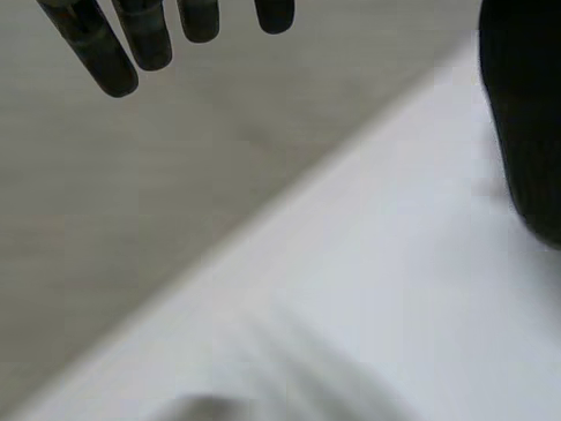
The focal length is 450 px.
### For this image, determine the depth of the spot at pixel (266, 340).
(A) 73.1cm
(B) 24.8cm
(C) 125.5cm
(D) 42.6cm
(D) 42.6cm

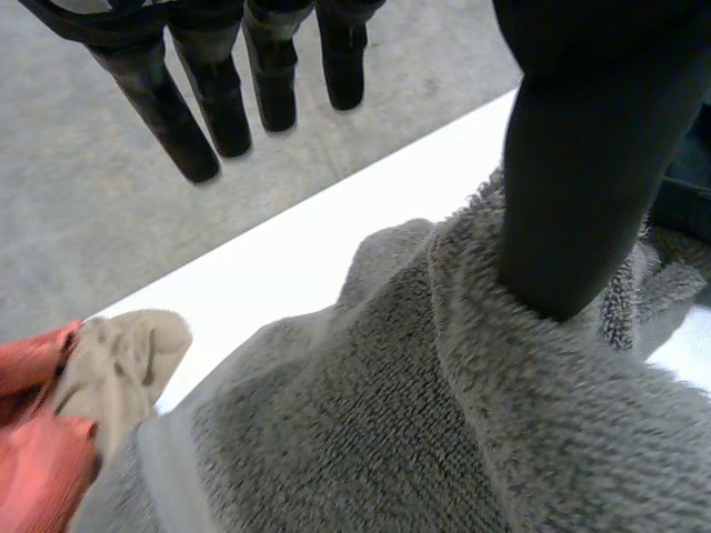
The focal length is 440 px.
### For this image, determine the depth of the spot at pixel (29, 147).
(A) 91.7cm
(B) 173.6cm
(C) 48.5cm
(C) 48.5cm

